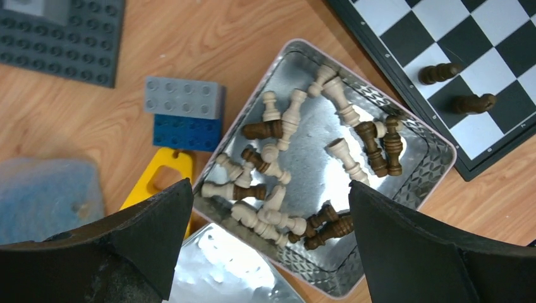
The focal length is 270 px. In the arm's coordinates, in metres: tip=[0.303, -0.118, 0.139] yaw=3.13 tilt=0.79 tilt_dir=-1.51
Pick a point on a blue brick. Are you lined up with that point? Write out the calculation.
Blue brick: at (181, 132)
Going straight down, the gripper lands at: (280, 158)
Error right in the picture ≈ -0.093 m
Error up in the picture ≈ 0.025 m
Picture right, in the arm's axes = (cos(yaw), sin(yaw)) = (cos(3.13), sin(3.13)) = (-1.000, 0.012)
Picture up, in the arm's axes = (-sin(yaw), cos(yaw)) = (-0.012, -1.000)
Move = error right × picture right + error up × picture up = -0.093 × (-1.000, 0.012) + 0.025 × (-0.012, -1.000) = (0.093, -0.026) m
Target = tip + move = (0.303, -0.118) + (0.093, -0.026) = (0.396, -0.144) m
Distance to move = √(0.093² + (-0.026)²) = 0.097 m
Lined up (within 0.02 m)? 0.097 ≥ 0.02, so no
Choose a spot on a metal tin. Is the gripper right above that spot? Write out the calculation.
Metal tin: at (328, 266)
Going straight down, the gripper lands at: (280, 158)
Error right in the picture ≈ 0.052 m
Error up in the picture ≈ -0.116 m
Picture right, in the arm's axes = (cos(yaw), sin(yaw)) = (cos(3.13), sin(3.13)) = (-1.000, 0.012)
Picture up, in the arm's axes = (-sin(yaw), cos(yaw)) = (-0.012, -1.000)
Move = error right × picture right + error up × picture up = 0.052 × (-1.000, 0.012) + (-0.116) × (-0.012, -1.000) = (-0.051, 0.117) m
Target = tip + move = (0.303, -0.118) + (-0.051, 0.117) = (0.252, -0.001) m
Distance to move = √((-0.051)² + 0.117²) = 0.128 m
Lined up (within 0.02 m)? 0.128 ≥ 0.02, so no
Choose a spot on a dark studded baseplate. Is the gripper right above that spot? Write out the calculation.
Dark studded baseplate: at (71, 52)
Going straight down, the gripper lands at: (280, 158)
Error right in the picture ≈ -0.204 m
Error up in the picture ≈ 0.102 m
Picture right, in the arm's axes = (cos(yaw), sin(yaw)) = (cos(3.13), sin(3.13)) = (-1.000, 0.012)
Picture up, in the arm's axes = (-sin(yaw), cos(yaw)) = (-0.012, -1.000)
Move = error right × picture right + error up × picture up = -0.204 × (-1.000, 0.012) + 0.102 × (-0.012, -1.000) = (0.203, -0.104) m
Target = tip + move = (0.303, -0.118) + (0.203, -0.104) = (0.506, -0.222) m
Distance to move = √(0.203² + (-0.104)²) = 0.228 m
Lined up (within 0.02 m)? 0.228 ≥ 0.02, so no
